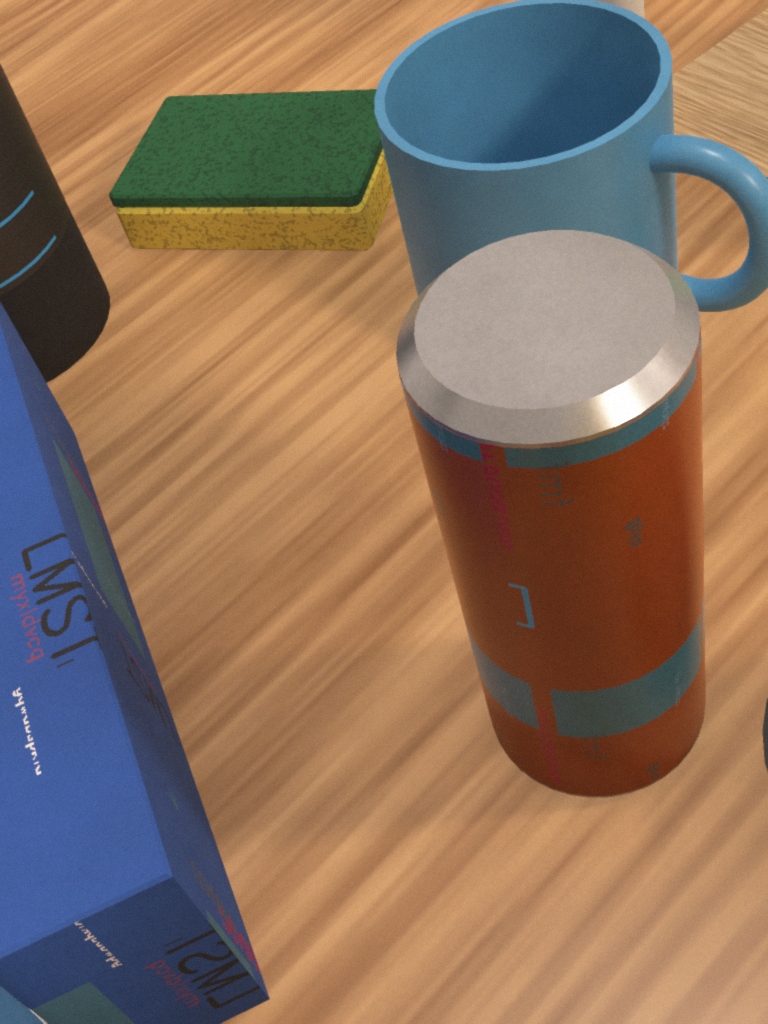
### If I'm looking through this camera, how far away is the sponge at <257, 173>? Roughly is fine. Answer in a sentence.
The sponge at <257, 173> appears at a camera distance of 453 mm.

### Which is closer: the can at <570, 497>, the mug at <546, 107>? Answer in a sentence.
Out of the can at <570, 497> and the mug at <546, 107>, closest to the camera is the can.

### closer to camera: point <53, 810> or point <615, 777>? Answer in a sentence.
When point <53, 810> and point <615, 777> are compared by distance to the camera, the closer is point <53, 810>.

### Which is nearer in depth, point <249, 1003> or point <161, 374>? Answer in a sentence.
Measured from the camera, the closer of point <249, 1003> and point <161, 374> is point <249, 1003>.

